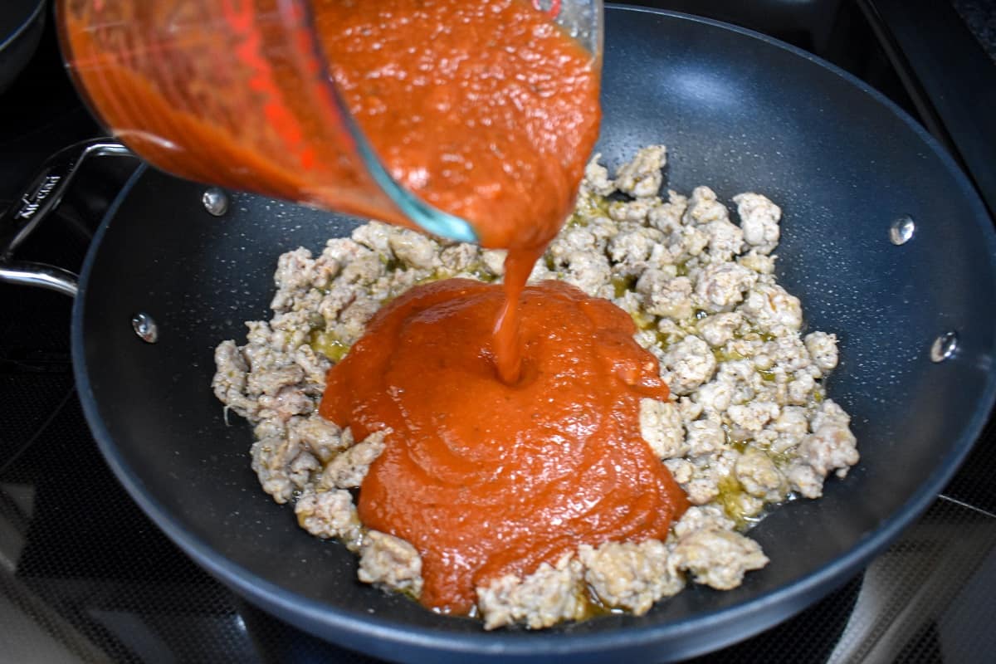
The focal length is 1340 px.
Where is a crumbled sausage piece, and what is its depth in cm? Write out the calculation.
Location: (534, 597)
Opposite edges: (479, 608), (582, 585)
Size in pixels = √((582 − 479)² + (608 − 585)²) = 106 px
Actual size ≈ 3.4 cm
Distance = focal length × actual size ÷ size in pixels = 1340 × 3.4 ÷ 106 = 43.0 cm
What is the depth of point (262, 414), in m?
0.496
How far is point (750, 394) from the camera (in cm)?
50.6
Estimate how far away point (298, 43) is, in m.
0.355
